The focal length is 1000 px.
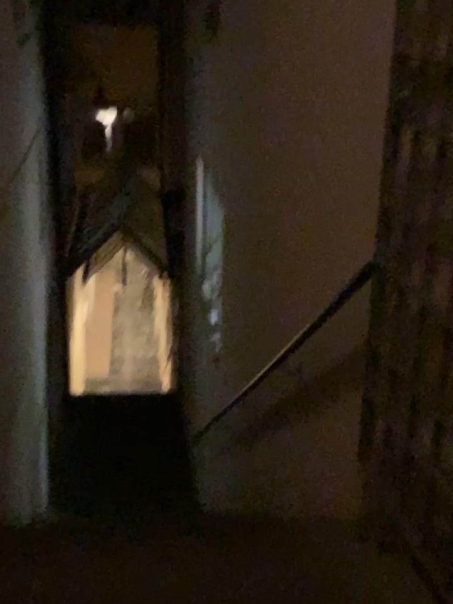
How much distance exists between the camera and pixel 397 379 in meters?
2.52

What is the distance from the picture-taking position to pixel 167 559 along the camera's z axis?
2439 mm

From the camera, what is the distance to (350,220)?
12.4 feet

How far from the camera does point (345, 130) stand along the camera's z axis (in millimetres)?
3815

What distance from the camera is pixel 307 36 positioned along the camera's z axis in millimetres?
3995

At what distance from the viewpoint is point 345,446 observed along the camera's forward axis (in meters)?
3.94

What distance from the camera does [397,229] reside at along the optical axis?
2.52 m

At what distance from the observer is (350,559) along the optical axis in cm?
247

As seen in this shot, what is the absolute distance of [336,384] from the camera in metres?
3.93
